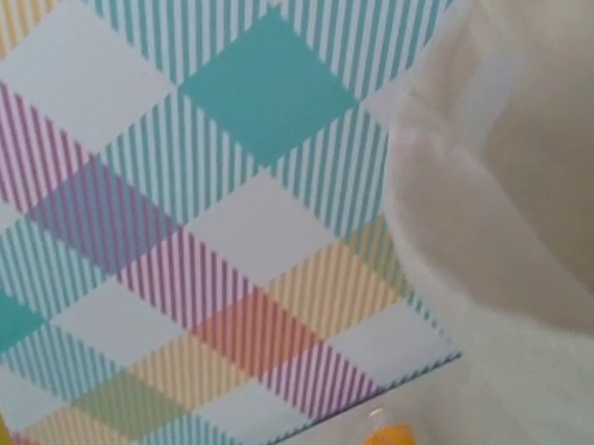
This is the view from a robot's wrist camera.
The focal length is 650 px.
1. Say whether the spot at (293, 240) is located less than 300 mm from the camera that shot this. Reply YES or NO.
NO.
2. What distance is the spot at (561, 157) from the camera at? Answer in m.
0.358 m.
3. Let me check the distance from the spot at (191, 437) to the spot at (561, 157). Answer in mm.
504 mm.
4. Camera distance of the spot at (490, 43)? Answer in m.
0.321 m.
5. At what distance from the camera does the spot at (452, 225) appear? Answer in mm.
264 mm.
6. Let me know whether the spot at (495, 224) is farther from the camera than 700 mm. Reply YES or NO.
NO.
